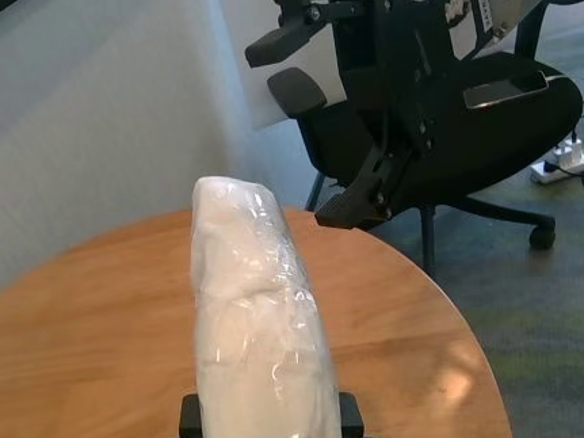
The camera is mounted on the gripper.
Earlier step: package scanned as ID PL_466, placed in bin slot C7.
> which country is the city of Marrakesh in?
Marrakesh is in Morocco.
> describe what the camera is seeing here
A gripper holds a white item in clear plastic wrap over a round wooden table, with black robot hardware and a black office chair behind it.
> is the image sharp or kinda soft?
A bit soft and grainy
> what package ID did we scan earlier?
The scanned package ID was PL_466.
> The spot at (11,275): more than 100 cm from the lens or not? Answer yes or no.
no
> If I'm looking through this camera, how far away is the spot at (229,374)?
14.2 cm
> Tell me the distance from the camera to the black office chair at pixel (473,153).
108.2 cm
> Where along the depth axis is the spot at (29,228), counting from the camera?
70.6 cm
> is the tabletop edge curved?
Yes, it's rounded
